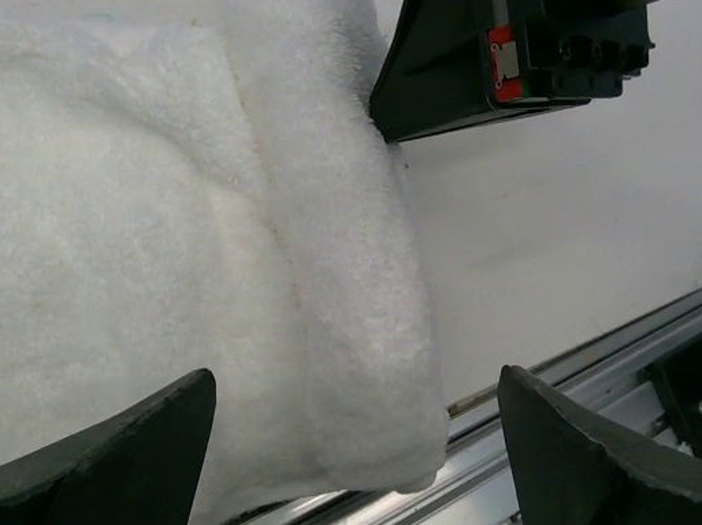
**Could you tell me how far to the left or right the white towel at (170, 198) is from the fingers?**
left 7.7cm

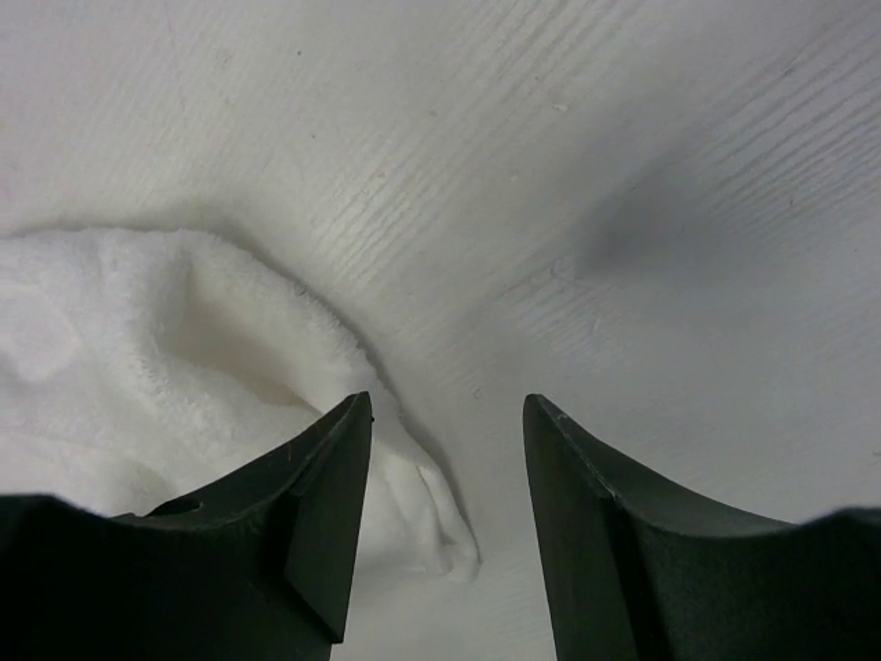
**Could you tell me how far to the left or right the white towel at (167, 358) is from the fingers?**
left 10.3cm

